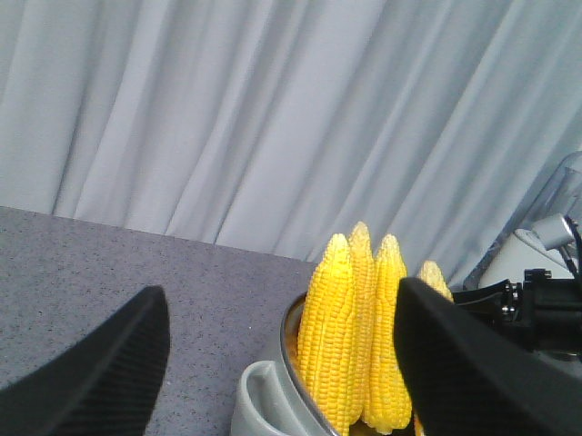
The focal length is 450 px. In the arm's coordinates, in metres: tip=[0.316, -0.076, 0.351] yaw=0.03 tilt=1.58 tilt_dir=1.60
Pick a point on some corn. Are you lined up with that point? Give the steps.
Corn: pixel (331, 346)
Where the gripper would land if lowered vertically: below the picture
Offset right in the picture ~ 0.100 m
Offset up in the picture ~ 0.184 m
Picture right, in the arm's axes = (cos(yaw), sin(yaw)) = (cos(0.03), sin(0.03)) = (1.000, 0.030)
Picture up, in the arm's axes = (-sin(yaw), cos(yaw)) = (-0.030, 1.000)
Move = offset right * picture right + offset up * picture up = 0.100 * (1.000, 0.030) + 0.184 * (-0.030, 1.000) = (0.094, 0.187) m
Target = tip + move = (0.316, -0.076) + (0.094, 0.187) = (0.410, 0.111) m
Length of the move = sqrt(0.094**2 + 0.187**2) = 0.209 m
Lined up (within 0.02 m)? 0.209 >= 0.02, so no
